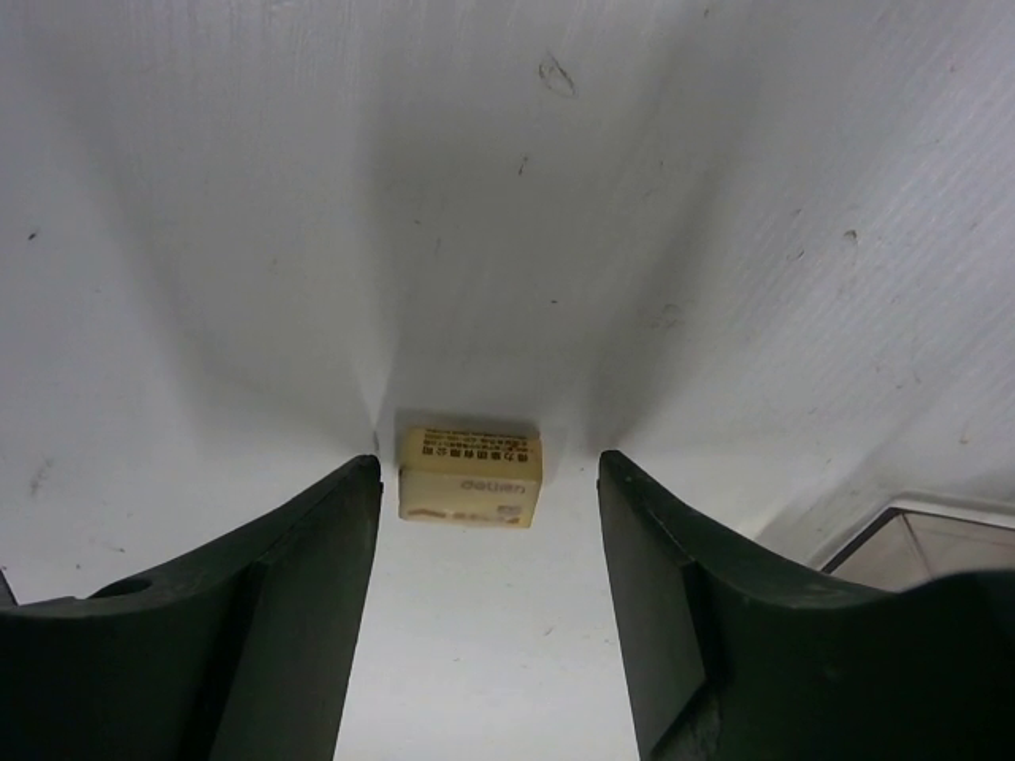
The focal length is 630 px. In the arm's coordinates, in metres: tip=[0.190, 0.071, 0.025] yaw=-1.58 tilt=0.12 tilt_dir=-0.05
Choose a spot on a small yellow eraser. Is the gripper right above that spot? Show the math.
Small yellow eraser: pixel (470, 473)
Going straight down, the gripper lands at: (488, 466)
Error right in the picture ~ -0.004 m
Error up in the picture ~ 0.005 m
Picture right, in the arm's axes = (cos(yaw), sin(yaw)) = (cos(-1.58), sin(-1.58)) = (-0.009, -1.000)
Picture up, in the arm's axes = (-sin(yaw), cos(yaw)) = (1.000, -0.009)
Move = error right * picture right + error up * picture up = -0.004 * (-0.009, -1.000) + 0.005 * (1.000, -0.009) = (0.005, 0.004) m
New position = tip + move = (0.190, 0.071) + (0.005, 0.004) = (0.195, 0.075) m
Length of the move = sqrt(0.005**2 + 0.004**2) = 0.006 m
Lined up (within 0.02 m)? 0.006 < 0.02, so yes
